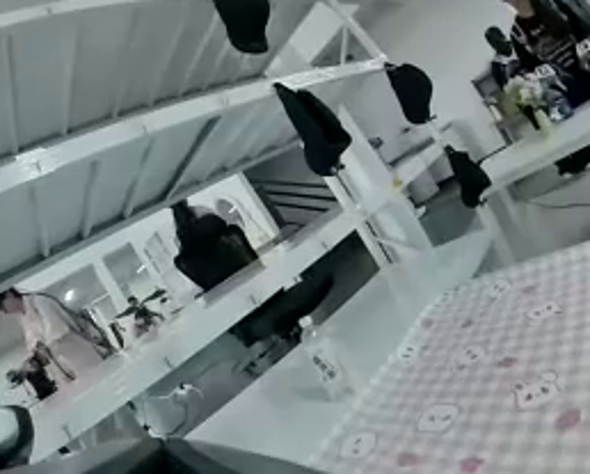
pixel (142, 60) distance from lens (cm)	109.7
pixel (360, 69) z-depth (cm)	132.6
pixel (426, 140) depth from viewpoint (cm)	454.0
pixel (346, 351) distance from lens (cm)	109.0
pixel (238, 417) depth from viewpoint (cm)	97.0
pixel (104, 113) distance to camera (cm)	119.4
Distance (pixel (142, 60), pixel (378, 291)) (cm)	132.6
